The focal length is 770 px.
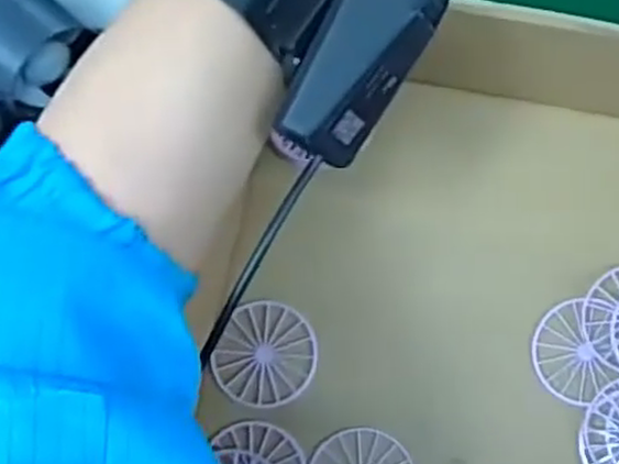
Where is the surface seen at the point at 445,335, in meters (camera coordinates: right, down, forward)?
(0.065, 0.049, 0.357)

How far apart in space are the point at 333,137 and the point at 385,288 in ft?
0.369

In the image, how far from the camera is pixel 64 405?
20.3 centimetres

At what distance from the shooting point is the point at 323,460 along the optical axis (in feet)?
1.161

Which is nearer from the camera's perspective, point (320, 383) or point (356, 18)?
point (356, 18)

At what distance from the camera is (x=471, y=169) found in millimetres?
373

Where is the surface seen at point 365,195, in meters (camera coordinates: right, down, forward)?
(0.028, -0.017, 0.375)

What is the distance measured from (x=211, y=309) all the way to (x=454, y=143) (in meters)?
0.143

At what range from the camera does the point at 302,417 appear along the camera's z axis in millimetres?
360

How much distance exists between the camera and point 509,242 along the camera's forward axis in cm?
36.4

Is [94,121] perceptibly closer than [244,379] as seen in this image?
Yes

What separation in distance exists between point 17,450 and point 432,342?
0.206 meters

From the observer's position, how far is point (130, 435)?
20.8 cm

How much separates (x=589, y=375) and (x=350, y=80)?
0.584ft

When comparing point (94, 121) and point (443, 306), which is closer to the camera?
point (94, 121)

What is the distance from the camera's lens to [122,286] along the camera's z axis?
239 mm

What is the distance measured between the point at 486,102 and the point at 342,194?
8.6 centimetres

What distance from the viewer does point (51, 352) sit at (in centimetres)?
22.0

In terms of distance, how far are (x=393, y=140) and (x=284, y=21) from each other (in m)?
0.110

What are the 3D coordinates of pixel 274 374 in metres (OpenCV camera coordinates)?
(-0.016, 0.068, 0.367)

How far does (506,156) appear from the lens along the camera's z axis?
1.231 ft
